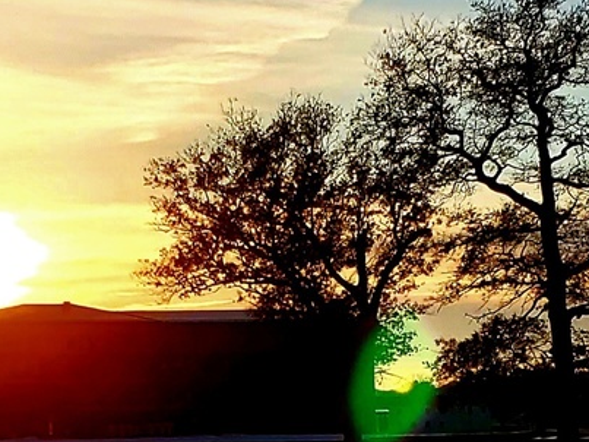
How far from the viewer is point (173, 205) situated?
2334 inches

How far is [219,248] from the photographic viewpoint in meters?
58.0

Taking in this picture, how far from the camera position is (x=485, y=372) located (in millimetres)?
46003

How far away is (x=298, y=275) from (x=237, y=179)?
432 cm

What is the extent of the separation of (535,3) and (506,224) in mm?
6436

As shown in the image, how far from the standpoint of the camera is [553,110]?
152ft

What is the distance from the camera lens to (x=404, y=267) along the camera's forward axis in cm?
5716

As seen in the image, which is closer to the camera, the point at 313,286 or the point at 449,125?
the point at 449,125

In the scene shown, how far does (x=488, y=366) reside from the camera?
1810 inches

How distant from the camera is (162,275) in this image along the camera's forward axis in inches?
2302

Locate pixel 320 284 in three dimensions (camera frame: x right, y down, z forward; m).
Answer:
(0.93, 2.26, 57.18)

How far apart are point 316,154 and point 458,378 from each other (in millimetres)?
14049

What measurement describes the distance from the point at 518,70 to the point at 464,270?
5909 millimetres

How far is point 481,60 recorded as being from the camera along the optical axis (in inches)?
1843

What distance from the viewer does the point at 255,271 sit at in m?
57.7

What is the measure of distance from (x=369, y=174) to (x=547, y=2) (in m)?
11.1

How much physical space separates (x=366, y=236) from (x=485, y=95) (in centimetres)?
1106

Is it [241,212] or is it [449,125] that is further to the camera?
[241,212]

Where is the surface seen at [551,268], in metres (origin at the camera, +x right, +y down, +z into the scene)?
(7.19, 1.34, 45.65)

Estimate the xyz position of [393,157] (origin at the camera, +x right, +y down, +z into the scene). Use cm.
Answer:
(288, -184, 4709)
